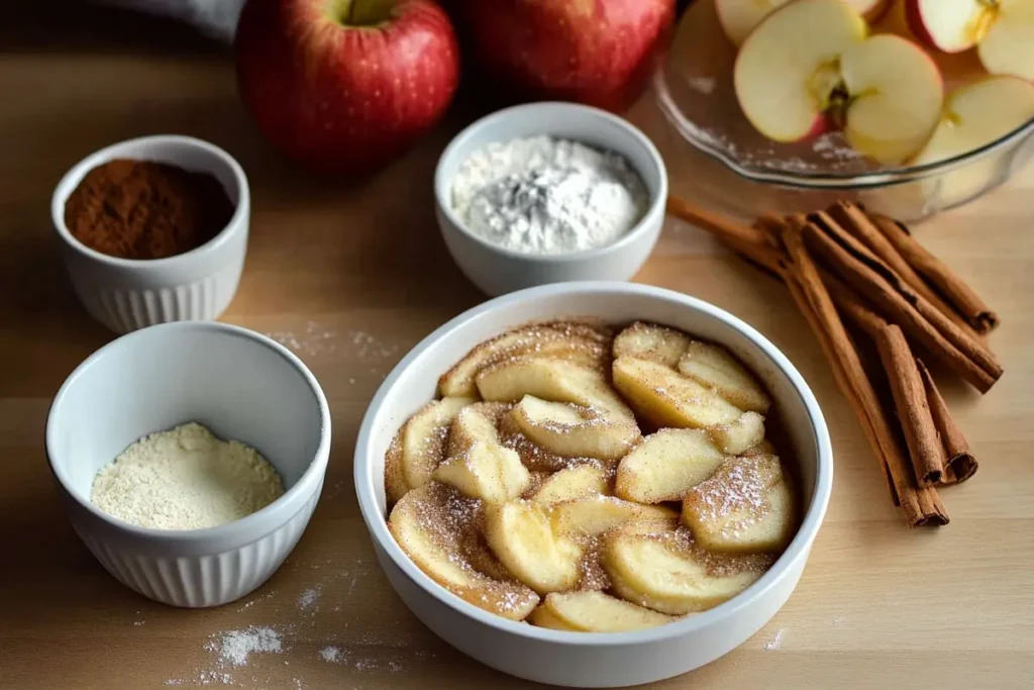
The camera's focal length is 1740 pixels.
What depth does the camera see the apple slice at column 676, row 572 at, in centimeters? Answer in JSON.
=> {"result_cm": 48.2}
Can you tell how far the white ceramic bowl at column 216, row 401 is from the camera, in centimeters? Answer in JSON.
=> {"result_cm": 54.3}
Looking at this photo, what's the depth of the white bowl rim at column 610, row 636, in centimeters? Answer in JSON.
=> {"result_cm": 46.2}
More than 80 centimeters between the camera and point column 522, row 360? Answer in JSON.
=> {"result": false}
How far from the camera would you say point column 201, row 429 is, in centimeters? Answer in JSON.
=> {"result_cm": 54.3}
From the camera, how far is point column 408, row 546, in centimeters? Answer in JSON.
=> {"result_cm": 49.0}
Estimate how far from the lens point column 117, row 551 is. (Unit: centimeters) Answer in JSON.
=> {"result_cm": 48.2}
